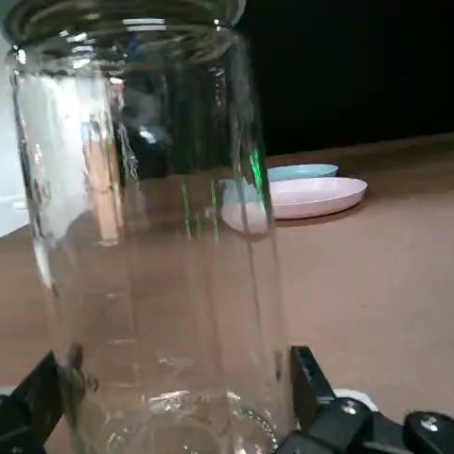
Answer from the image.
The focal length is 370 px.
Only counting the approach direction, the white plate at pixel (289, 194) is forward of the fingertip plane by 16 in.
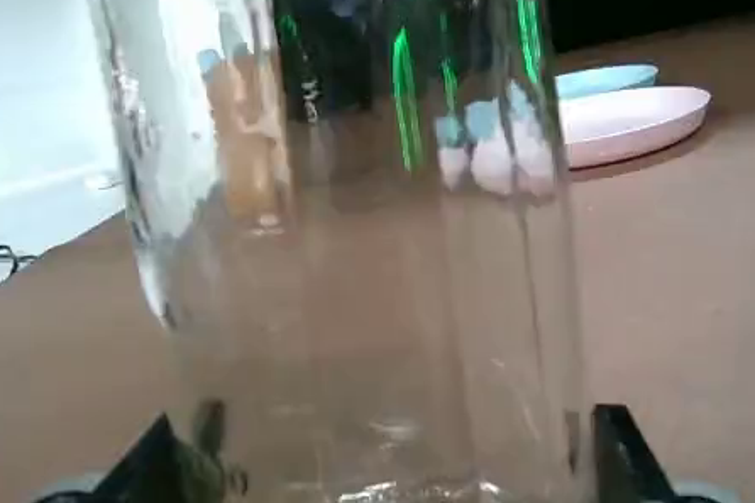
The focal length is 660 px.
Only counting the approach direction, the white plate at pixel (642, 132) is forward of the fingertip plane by 12 in.
